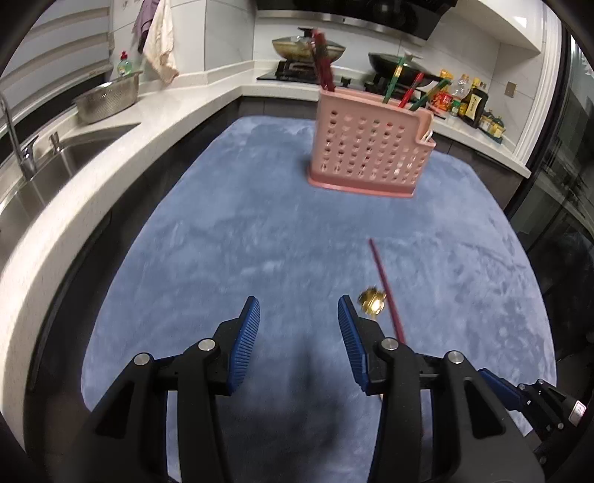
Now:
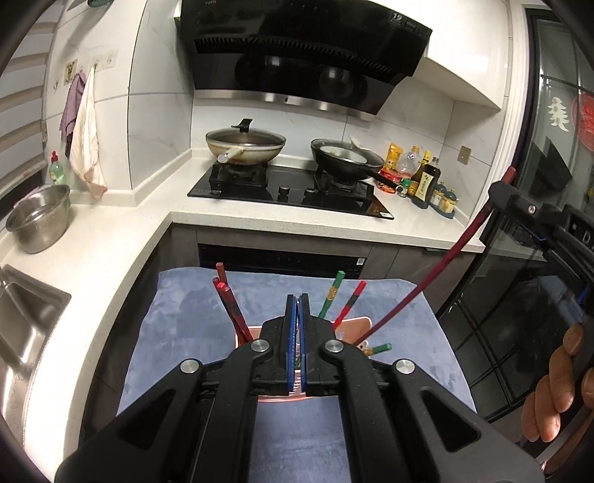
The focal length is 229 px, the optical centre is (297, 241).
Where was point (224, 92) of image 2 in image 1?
[285, 12]
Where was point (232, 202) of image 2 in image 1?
[299, 84]
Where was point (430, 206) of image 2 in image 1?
[479, 129]
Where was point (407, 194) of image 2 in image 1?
[457, 114]
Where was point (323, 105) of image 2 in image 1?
[378, 27]
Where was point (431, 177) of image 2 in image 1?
[479, 98]
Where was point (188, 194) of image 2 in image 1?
[258, 78]
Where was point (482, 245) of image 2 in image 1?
[528, 170]
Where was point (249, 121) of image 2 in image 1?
[311, 30]
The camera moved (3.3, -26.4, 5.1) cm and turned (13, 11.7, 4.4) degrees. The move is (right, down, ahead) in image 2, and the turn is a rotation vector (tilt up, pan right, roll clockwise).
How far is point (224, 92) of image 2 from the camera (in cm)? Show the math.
In image 1: (285, 12)
Lens distortion: too large to triangulate
Depth by eye ≈ 86.2 cm
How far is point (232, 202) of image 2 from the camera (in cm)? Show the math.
In image 1: (299, 84)
Lens distortion: too large to triangulate
Depth by eye ≈ 71.9 cm
